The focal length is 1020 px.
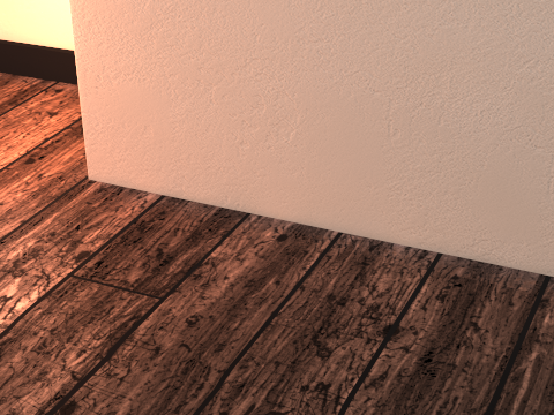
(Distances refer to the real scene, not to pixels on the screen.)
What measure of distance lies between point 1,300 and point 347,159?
0.73 m

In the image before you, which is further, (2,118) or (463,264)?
(2,118)

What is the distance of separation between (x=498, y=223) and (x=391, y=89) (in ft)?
1.09

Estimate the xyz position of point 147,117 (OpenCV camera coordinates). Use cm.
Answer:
(-28, -20, 221)

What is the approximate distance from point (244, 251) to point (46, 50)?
1.14 metres

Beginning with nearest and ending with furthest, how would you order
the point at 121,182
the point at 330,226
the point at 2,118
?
the point at 330,226, the point at 121,182, the point at 2,118

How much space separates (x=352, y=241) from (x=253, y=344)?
41 cm

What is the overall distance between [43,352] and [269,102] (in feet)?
2.23

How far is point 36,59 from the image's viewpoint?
9.63 feet

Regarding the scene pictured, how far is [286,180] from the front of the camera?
84.7 inches

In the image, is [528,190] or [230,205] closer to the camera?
[528,190]

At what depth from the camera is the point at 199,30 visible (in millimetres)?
2054

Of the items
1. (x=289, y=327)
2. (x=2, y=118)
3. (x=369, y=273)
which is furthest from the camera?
(x=2, y=118)

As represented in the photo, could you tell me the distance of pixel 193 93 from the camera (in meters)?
2.13

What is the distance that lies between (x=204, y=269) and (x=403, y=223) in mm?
413

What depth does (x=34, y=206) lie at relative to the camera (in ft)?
7.40

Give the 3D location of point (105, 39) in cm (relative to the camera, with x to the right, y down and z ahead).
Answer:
(-36, -36, 216)

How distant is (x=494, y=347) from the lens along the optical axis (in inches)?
71.3

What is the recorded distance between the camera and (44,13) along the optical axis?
2.87m

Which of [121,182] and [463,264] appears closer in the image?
[463,264]

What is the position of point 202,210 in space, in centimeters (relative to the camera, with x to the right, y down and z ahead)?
(-16, 1, 225)

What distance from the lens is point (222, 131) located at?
2.16m

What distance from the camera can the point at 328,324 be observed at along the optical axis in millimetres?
1866
